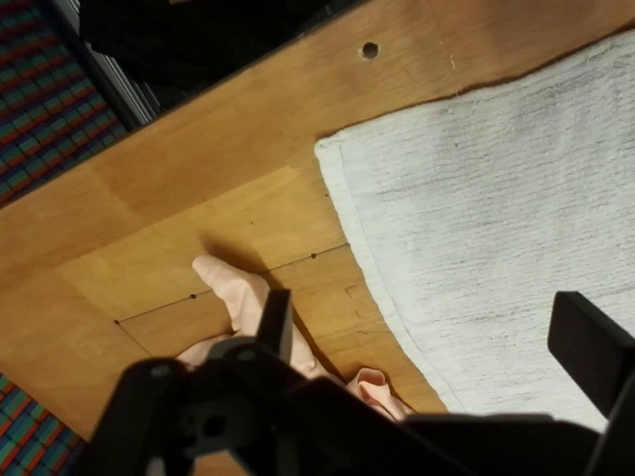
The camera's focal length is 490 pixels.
**Question:** distance camera pixel (x=454, y=51)
Roughly is fine.
**Answer:** ~27 centimetres.

**Question:** Pixel (x=106, y=125) vs pixel (x=333, y=38), which is nearer the lens?
**Answer:** Pixel (x=333, y=38).

**Question:** Determine the distance from pixel (x=106, y=125) to pixel (x=445, y=330). Roughly is fine.
**Answer:** ~104 centimetres.

**Question:** Out of pixel (x=445, y=330) and pixel (x=91, y=38), which is closer in?
**Answer:** Pixel (x=445, y=330).

**Question:** Does the gap between the lens and pixel (x=626, y=375) exceed 20 centimetres? (yes/no)
**Answer:** No.

**Question:** In this picture, how far from the camera is pixel (x=65, y=20)? Roughly is fine.
**Answer:** ~113 centimetres.

